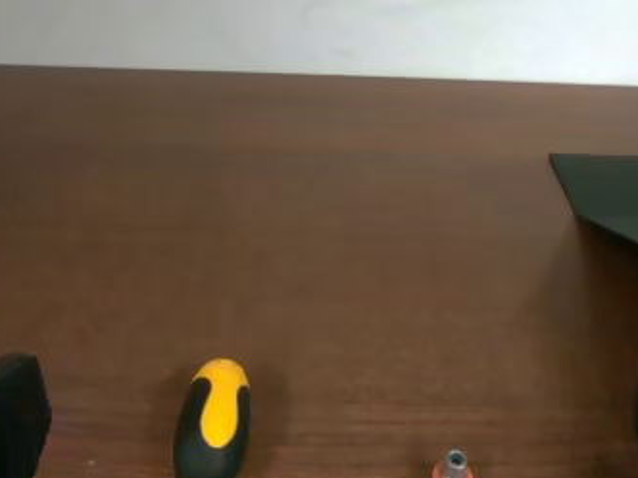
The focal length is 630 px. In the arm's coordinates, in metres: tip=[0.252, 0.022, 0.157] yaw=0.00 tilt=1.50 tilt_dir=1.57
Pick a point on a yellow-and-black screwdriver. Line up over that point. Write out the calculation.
Yellow-and-black screwdriver: pixel (214, 421)
Where the gripper would land: below the image
Gap right in the image ≈ -0.050 m
Gap up in the image ≈ 0.097 m
Image right, in the arm's axes = (cos(yaw), sin(yaw)) = (cos(0.00), sin(0.00)) = (1.000, 0.000)
Image up, in the arm's axes = (-sin(yaw), cos(yaw)) = (0.000, 1.000)
Move = gap right · image right + gap up · image up = -0.050 · (1.000, 0.000) + 0.097 · (0.000, 1.000) = (-0.050, 0.097) m
Target = tip + move = (0.252, 0.022) + (-0.050, 0.097) = (0.202, 0.119) m
Length of the move = √((-0.050)² + 0.097²) = 0.109 m
Lined up before the move (within 0.02 m)? 0.109 ≥ 0.02, so no
